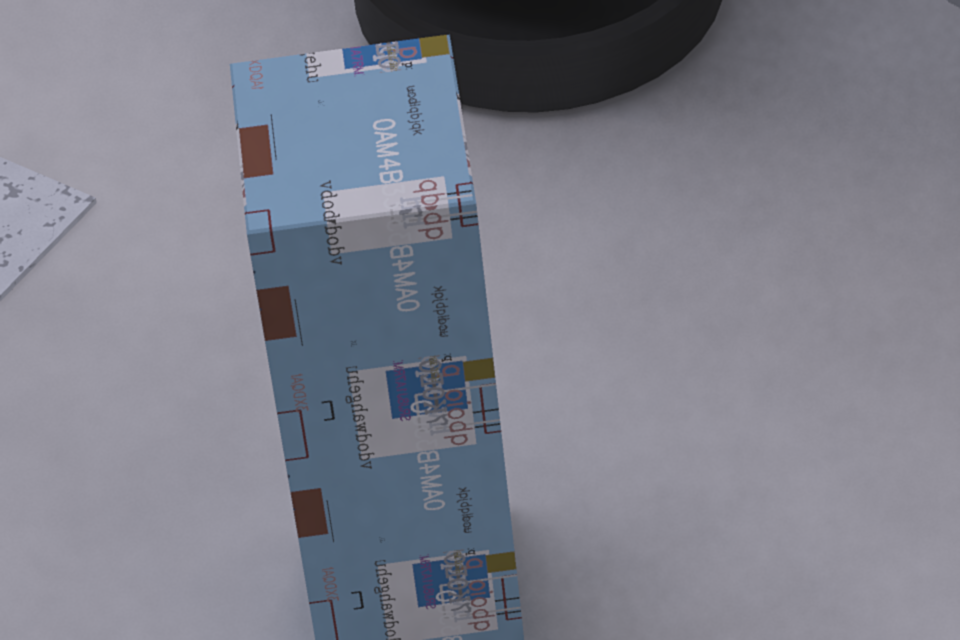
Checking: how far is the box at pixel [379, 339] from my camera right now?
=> 115.2 centimeters
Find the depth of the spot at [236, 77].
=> 116.1 centimeters
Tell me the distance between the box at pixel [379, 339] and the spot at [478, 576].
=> 11.2 centimeters
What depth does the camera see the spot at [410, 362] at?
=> 116.0 centimeters
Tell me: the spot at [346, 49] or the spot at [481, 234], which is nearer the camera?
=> The spot at [346, 49]
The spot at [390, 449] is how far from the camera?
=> 118.6 centimeters
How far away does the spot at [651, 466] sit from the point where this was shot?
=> 132.5 centimeters
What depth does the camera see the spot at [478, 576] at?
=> 123.1 centimeters
